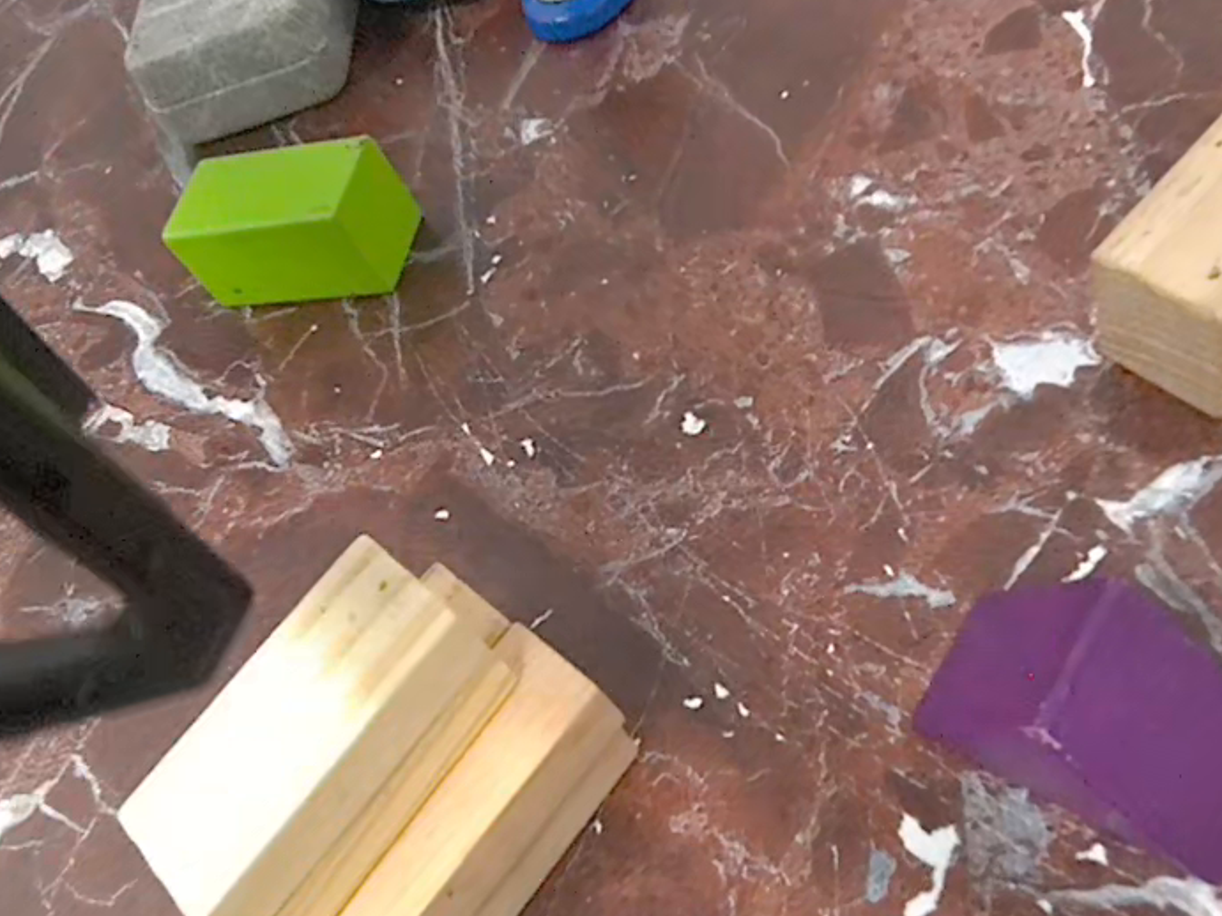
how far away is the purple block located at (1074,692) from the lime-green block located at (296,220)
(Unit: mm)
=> 234 mm.
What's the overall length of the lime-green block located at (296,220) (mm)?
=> 71 mm.
